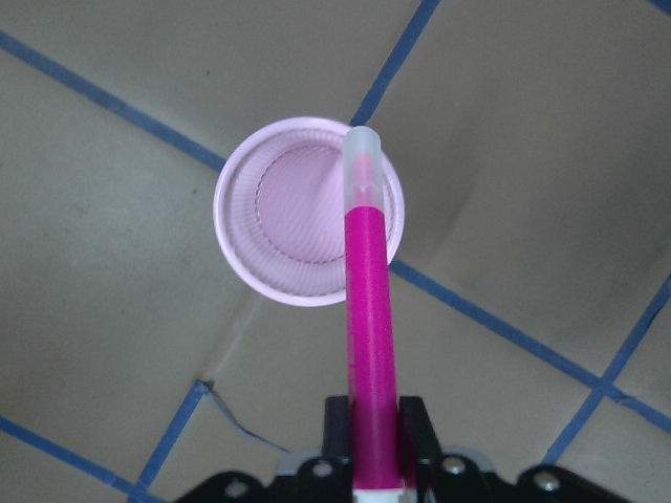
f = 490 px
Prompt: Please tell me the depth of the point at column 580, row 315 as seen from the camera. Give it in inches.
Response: 13.5 in from the camera.

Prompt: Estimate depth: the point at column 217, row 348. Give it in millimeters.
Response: The depth is 340 mm.

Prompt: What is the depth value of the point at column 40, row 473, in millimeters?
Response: Roughly 350 mm.

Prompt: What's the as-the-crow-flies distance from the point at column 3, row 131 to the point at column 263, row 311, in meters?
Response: It's about 0.207 m.

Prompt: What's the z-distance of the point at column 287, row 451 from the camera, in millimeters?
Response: 352 mm or so.

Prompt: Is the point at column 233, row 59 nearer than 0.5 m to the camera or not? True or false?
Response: True

